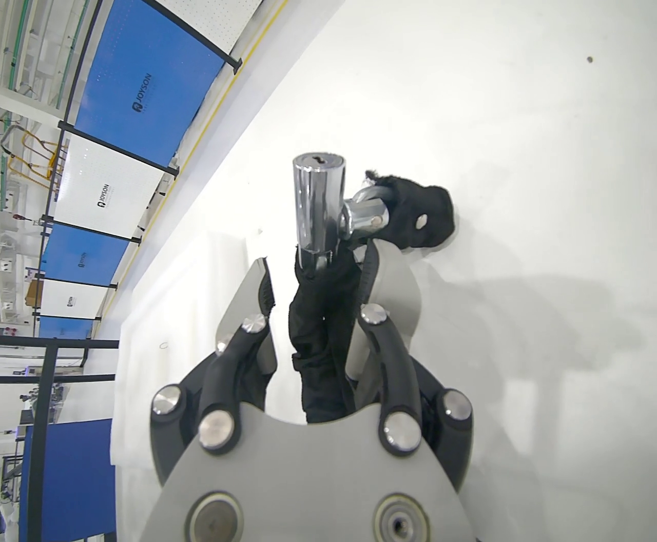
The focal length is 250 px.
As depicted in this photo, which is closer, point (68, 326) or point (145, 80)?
point (145, 80)

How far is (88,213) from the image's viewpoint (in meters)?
3.236

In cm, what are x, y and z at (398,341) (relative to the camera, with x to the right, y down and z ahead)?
(2.5, 2.3, 7.5)

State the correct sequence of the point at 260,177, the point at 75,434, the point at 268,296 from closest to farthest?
1. the point at 268,296
2. the point at 260,177
3. the point at 75,434

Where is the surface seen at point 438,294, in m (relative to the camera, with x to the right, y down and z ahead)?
(0.066, 0.015, 0.130)

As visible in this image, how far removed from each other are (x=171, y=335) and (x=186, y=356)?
0.163ft

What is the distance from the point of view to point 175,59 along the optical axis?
2.272 m

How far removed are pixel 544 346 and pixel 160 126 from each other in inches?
142.05

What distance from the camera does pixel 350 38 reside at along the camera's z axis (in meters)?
0.231

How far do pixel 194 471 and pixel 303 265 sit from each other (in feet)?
0.233

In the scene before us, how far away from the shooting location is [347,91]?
21.6 cm

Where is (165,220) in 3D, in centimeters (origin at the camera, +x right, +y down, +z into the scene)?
(-183.8, -55.6, 300.5)

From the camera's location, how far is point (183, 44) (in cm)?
218.3

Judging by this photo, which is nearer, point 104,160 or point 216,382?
point 216,382

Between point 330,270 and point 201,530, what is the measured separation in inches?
3.04

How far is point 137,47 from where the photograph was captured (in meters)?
2.107

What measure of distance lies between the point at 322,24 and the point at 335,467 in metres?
2.054

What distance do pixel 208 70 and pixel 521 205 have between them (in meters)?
3.268

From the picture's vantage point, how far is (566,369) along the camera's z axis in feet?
0.294

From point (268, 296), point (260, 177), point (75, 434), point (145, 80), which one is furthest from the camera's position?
point (145, 80)

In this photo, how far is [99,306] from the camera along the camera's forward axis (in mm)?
4628

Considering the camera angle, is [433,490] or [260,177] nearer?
[433,490]

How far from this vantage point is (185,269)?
0.897 feet
